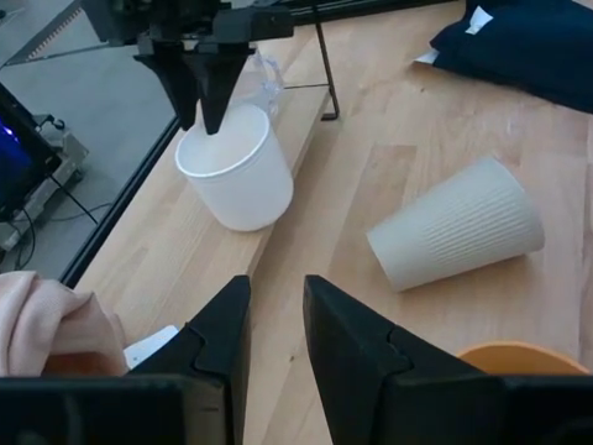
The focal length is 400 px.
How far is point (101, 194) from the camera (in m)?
2.187
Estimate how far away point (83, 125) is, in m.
2.810
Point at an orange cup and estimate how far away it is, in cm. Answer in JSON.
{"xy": [498, 357], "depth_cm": 20.1}
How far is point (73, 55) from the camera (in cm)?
383.8
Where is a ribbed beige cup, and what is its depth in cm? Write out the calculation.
Pixel: (470, 226)
Endpoints: (432, 188), (474, 267)
Size in pixels = sqrt((474 - 432)^2 + (267 - 188)^2) = 89 px
True size: about 6.6 cm
Distance = focal length * true size / size in pixels = 400 * 6.6 / 89 = 29.7 cm
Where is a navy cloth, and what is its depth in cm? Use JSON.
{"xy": [552, 48], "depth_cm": 38.4}
